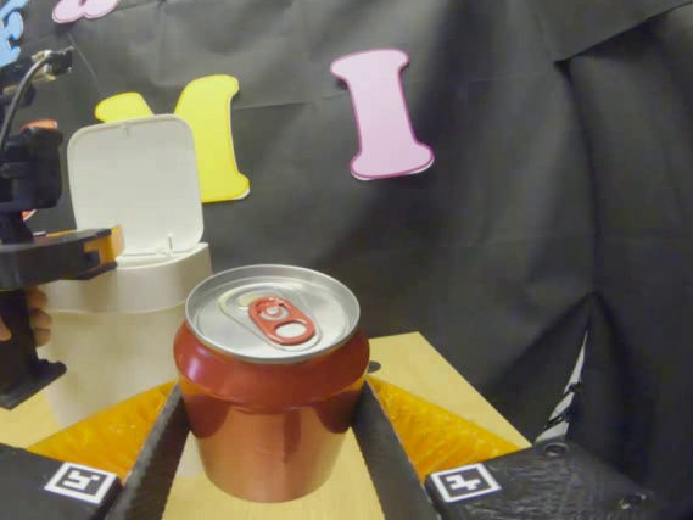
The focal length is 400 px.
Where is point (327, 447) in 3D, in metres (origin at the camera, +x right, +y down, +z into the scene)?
(-0.004, 0.078, 0.128)

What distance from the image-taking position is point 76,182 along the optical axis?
1.387 feet

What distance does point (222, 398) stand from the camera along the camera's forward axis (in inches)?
4.01

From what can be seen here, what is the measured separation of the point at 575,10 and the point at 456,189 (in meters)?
0.51

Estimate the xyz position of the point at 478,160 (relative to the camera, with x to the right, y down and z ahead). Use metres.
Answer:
(0.268, -0.214, 0.723)

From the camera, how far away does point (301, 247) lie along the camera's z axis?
0.76 meters

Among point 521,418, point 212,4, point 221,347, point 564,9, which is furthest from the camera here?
point 521,418

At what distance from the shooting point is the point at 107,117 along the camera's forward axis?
70.2 centimetres

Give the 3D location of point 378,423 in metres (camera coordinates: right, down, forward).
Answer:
(0.012, 0.059, 0.114)

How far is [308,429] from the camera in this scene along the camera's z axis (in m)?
0.11

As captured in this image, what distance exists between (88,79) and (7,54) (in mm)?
391

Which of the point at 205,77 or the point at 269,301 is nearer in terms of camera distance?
the point at 269,301

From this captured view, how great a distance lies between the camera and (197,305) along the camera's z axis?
0.11 metres

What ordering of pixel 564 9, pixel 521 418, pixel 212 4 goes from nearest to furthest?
pixel 564 9, pixel 212 4, pixel 521 418

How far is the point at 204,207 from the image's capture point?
0.75 m

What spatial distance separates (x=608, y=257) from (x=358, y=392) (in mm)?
767

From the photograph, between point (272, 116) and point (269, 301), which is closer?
point (269, 301)

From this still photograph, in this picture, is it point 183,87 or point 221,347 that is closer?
point 221,347

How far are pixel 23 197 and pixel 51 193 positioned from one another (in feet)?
0.07

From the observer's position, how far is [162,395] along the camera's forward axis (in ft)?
0.40

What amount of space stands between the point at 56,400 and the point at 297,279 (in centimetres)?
38.3

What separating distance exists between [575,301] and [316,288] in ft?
2.68

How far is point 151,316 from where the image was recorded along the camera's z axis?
0.997 ft
